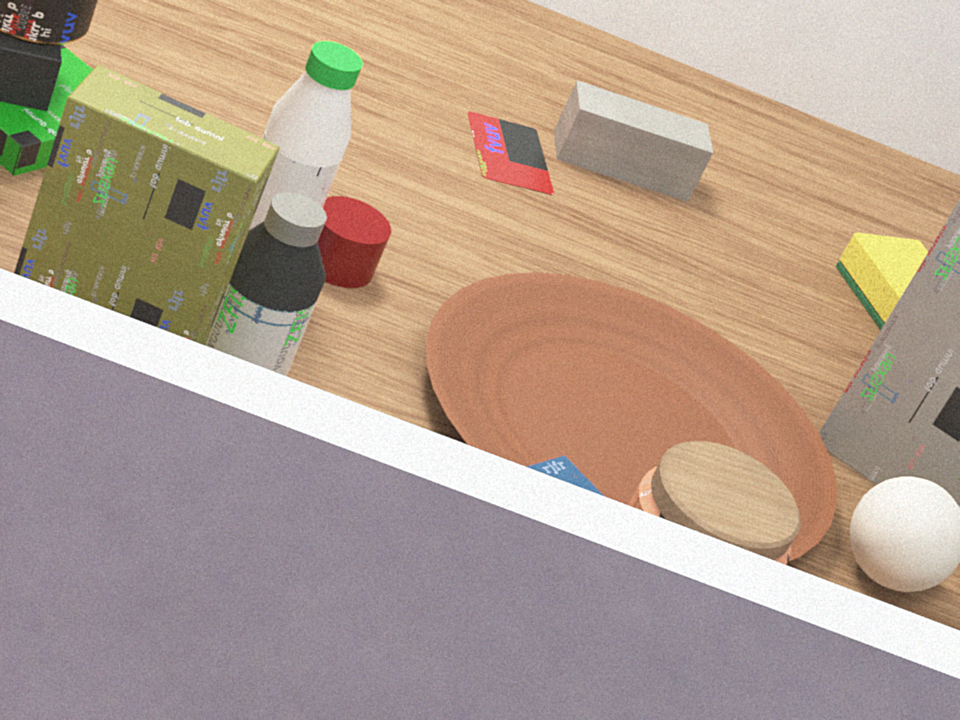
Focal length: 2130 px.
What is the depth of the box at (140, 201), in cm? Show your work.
Physical span: about 10.1 cm
Edges: (47, 166), (244, 240)
Span in pixels = sqrt((244 - 47)^2 + (240 - 166)^2) = 210 px
Depth = focal length * physical span / span in pixels = 2130 * 10.1 / 210 = 102.4 cm
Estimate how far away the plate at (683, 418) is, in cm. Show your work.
Physical span: about 26.1 cm
Edges: (431, 323), (834, 475)
Span in pixels = sqrt((834 - 431)^2 + (475 - 323)^2) = 431 px
Depth = focal length * physical span / span in pixels = 2130 * 26.1 / 431 = 129.0 cm
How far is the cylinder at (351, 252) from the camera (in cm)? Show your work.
Physical span: about 5.6 cm
Edges: (346, 287), (360, 200)
Span in pixels = sqrt((360 - 346)^2 + (287 - 200)^2) = 88 px
Depth = focal length * physical span / span in pixels = 2130 * 5.6 / 88 = 135.5 cm
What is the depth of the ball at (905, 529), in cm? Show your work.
Physical span: about 6.5 cm
Edges: (905, 477), (905, 591)
Span in pixels = 591 - 477 = 114 px
Depth = focal length * physical span / span in pixels = 2130 * 6.5 / 114 = 121.4 cm
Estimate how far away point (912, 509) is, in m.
1.215
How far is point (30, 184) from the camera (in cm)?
125.3
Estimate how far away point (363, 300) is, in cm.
128.7
